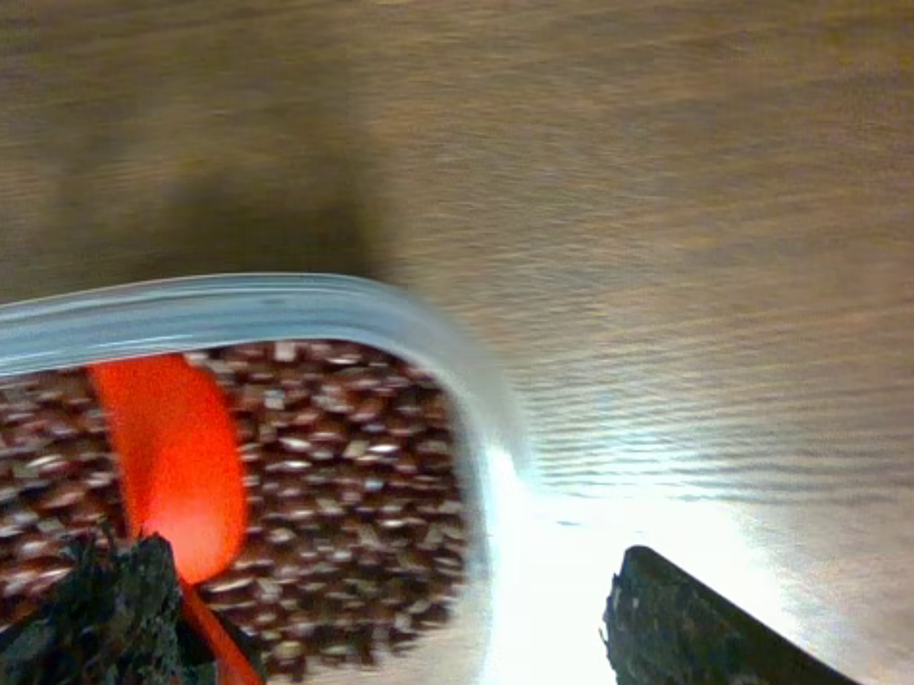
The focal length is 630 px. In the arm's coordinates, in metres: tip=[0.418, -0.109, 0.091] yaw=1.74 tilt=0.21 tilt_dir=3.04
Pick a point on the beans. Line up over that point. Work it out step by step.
Beans: at (351, 503)
Going straight down, the gripper lands at: (389, 431)
Offset right in the picture ≈ -0.010 m
Offset up in the picture ≈ -0.019 m
Picture right, in the arm's axes = (cos(yaw), sin(yaw)) = (cos(1.74), sin(1.74)) = (-0.168, 0.986)
Picture up, in the arm's axes = (-sin(yaw), cos(yaw)) = (-0.986, -0.168)
Move = offset right * picture right + offset up * picture up = -0.010 * (-0.168, 0.986) + (-0.019) * (-0.986, -0.168) = (0.020, -0.007) m
New position = tip + move = (0.418, -0.109) + (0.020, -0.007) = (0.438, -0.116) m
Distance to move = sqrt(0.020^2 + (-0.007)^2) = 0.021 m
Lined up already (within 0.02 m)? 0.021 >= 0.02, so no
